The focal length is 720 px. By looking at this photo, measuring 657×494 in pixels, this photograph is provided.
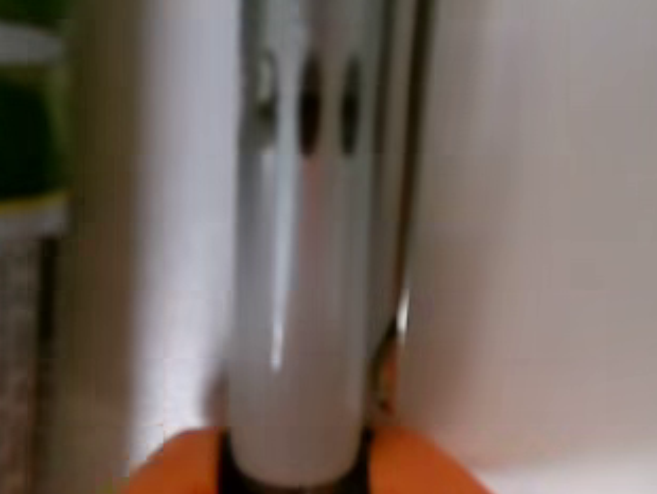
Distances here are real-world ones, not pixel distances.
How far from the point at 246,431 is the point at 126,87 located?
6.7 centimetres

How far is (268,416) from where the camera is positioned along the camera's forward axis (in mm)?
90

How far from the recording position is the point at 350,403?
9.1 cm

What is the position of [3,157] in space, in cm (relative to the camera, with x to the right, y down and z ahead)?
(-4.5, -1.2, 10.1)

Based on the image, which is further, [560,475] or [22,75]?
[560,475]

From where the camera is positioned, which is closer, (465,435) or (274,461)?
(274,461)

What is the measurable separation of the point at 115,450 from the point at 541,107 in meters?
0.103

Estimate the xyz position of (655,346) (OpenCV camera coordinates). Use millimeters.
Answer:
(59, 18, 131)

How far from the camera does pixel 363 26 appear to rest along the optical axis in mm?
78

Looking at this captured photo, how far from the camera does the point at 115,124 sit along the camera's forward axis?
128 mm

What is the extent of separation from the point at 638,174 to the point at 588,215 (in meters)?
0.010

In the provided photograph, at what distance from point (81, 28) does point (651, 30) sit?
0.310 feet

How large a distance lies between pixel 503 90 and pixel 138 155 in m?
0.064

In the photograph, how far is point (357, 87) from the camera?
0.080m

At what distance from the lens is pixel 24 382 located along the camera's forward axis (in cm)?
11.0

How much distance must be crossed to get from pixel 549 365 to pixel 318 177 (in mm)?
74

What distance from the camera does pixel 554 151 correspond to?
0.125 meters

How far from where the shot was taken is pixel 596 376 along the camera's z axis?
13.4 centimetres

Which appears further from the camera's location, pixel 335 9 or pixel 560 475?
pixel 560 475

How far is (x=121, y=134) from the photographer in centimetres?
12.8

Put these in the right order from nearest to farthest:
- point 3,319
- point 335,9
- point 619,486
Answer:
point 335,9, point 3,319, point 619,486

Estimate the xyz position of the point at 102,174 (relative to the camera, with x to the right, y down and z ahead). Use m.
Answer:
(-0.041, -0.013, 0.130)

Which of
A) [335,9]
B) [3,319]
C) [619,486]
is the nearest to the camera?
[335,9]
